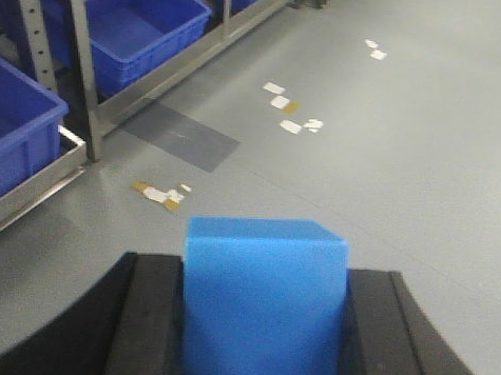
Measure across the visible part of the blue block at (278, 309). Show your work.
True span: about 3.3 cm
Edges: (186, 308), (342, 310)
Span in pixels = sqrt((342 - 186)^2 + (310 - 308)^2) = 156 px
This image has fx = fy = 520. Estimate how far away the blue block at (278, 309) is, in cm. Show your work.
Distance from the camera = focal length * true span / span in pixels = 520 * 3.3 / 156 = 11.0 cm
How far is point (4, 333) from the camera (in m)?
1.105
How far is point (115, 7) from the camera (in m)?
1.715
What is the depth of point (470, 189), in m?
1.602
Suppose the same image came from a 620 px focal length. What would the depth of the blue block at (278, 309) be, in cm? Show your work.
Distance from the camera = focal length * true span / span in pixels = 620 * 3.3 / 156 = 13.1 cm
